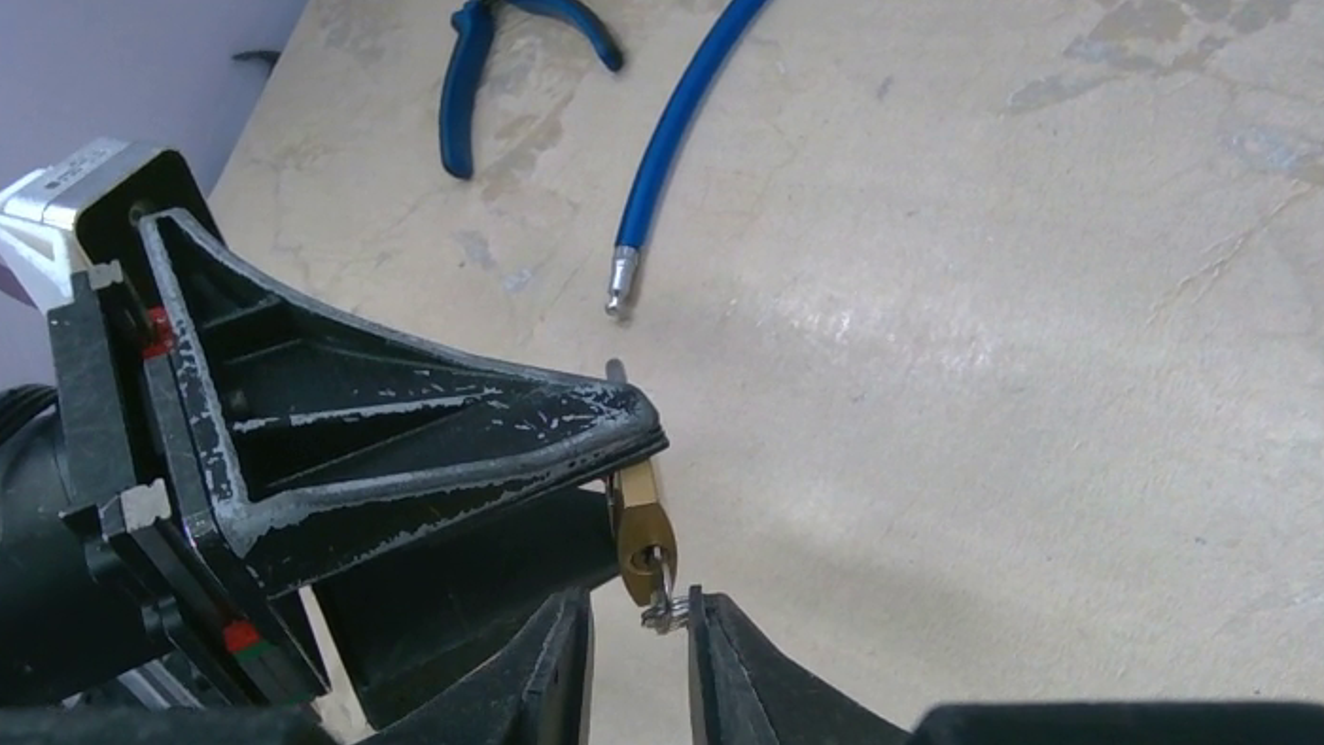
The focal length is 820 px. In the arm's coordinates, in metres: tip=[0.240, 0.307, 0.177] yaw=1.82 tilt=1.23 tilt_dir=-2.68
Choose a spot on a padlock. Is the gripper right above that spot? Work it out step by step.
Padlock: pixel (642, 522)
Going straight down, the gripper lands at: (883, 657)
Offset right in the image ≈ -0.006 m
Offset up in the image ≈ 0.015 m
Image right, in the arm's axes = (cos(yaw), sin(yaw)) = (cos(1.82), sin(1.82)) = (-0.247, 0.969)
Image up, in the arm's axes = (-sin(yaw), cos(yaw)) = (-0.969, -0.247)
Move = offset right * image right + offset up * image up = -0.006 * (-0.247, 0.969) + 0.015 * (-0.969, -0.247) = (-0.013, -0.010) m
New position = tip + move = (0.240, 0.307) + (-0.013, -0.010) = (0.227, 0.297) m
Length of the move = sqrt((-0.013)^2 + (-0.010)^2) = 0.016 m
Lined up (within 0.02 m)? 0.016 < 0.02, so yes
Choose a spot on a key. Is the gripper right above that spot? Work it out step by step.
Key: pixel (661, 613)
Going straight down, the gripper lands at: (883, 657)
Offset right in the image ≈ -0.010 m
Offset up in the image ≈ -0.002 m
Image right, in the arm's axes = (cos(yaw), sin(yaw)) = (cos(1.82), sin(1.82)) = (-0.247, 0.969)
Image up, in the arm's axes = (-sin(yaw), cos(yaw)) = (-0.969, -0.247)
Move = offset right * image right + offset up * image up = -0.010 * (-0.247, 0.969) + (-0.002) * (-0.969, -0.247) = (0.004, -0.009) m
New position = tip + move = (0.240, 0.307) + (0.004, -0.009) = (0.244, 0.298) m
Length of the move = sqrt(0.004^2 + (-0.009)^2) = 0.010 m
Lined up (within 0.02 m)? 0.010 < 0.02, so yes
